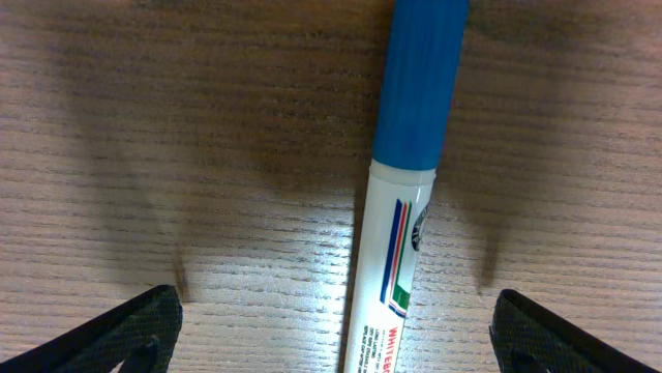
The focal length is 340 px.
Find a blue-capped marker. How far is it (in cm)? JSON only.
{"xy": [428, 20], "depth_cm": 6.3}
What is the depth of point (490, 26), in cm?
7.6
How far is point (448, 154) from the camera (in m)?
0.09
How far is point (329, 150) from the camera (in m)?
0.09
